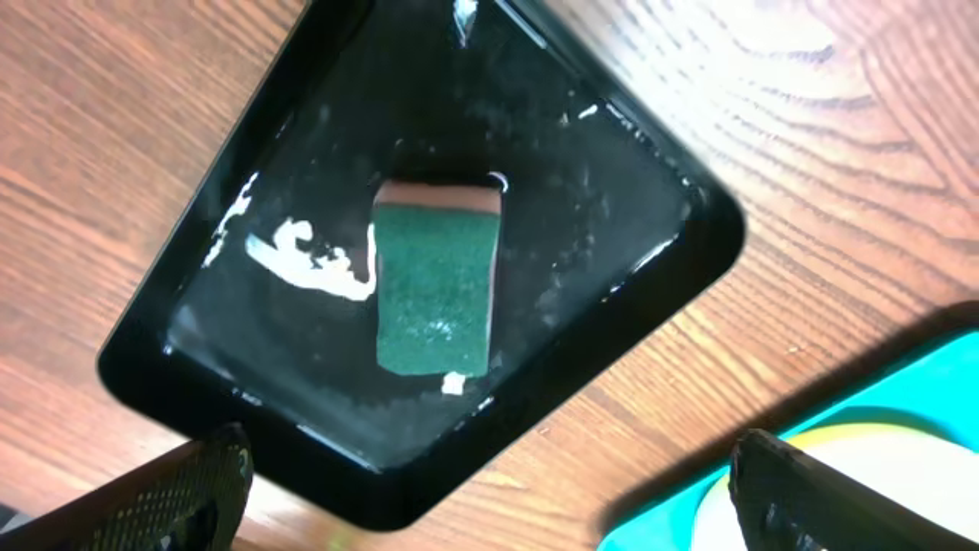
Input: How long is the green sponge at (436, 283) physically?
Output: 9.2 cm.
Input: Measure the width of the green sponge at (436, 283) from the image.
Output: 5.1 cm.
